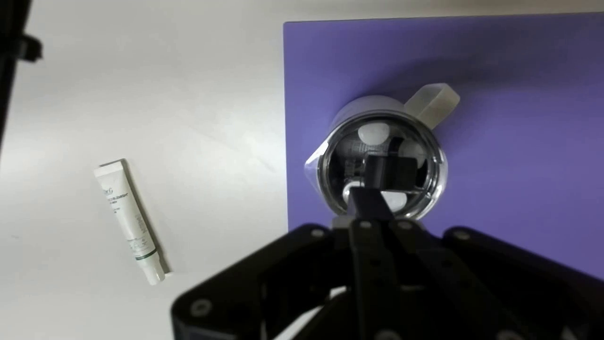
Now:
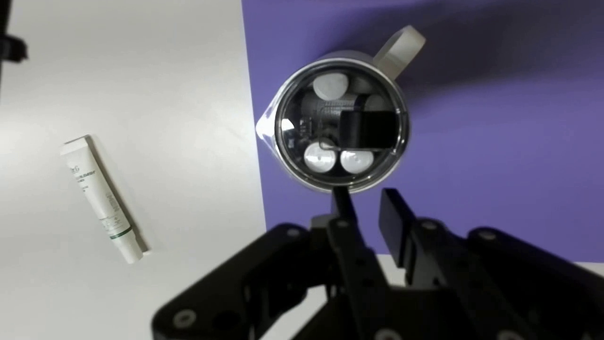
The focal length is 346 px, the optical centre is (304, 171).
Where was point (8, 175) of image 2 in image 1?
[39, 193]
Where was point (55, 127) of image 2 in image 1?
[92, 150]
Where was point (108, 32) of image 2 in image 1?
[154, 66]
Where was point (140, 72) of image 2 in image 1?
[181, 103]
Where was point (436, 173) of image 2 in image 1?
[455, 209]
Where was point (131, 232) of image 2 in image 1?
[156, 254]
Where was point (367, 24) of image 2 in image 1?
[398, 72]
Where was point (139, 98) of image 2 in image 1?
[177, 127]
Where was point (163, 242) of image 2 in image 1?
[186, 264]
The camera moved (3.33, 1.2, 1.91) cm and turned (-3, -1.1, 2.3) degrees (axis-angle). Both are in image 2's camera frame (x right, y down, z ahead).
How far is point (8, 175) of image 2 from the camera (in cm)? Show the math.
In image 1: (39, 193)
Lens distortion: small
Corrected for the turn = (39, 193) rotated by (3, 1.1, -2.3) degrees = (51, 185)
Parallax in x = 51 − 8 = 43 px
Pixels from centre = 51 − 304 = -253 px
Depth = (focal length × move right − pixels from centre × move ahead) / parallax = (346 × 3.33 − (-253) × 1.91) / 43 = (1152.18 − (-483.23)) / 43 = 1635.41 / 43 = 38.0 cm
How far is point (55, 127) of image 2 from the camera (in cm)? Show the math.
In image 1: (92, 150)
Lens distortion: small
Corrected for the turn = (92, 150) rotated by (3, 1.1, -2.3) degrees = (99, 140)
Parallax in x = 99 − 55 = 44 px
Pixels from centre = 99 − 304 = -205 px
Depth = (focal length × move right − pixels from centre × move ahead) / parallax = (346 × 3.33 − (-205) × 1.91) / 44 = (1152.18 − (-391.55)) / 44 = 1543.73 / 44 = 35.1 cm
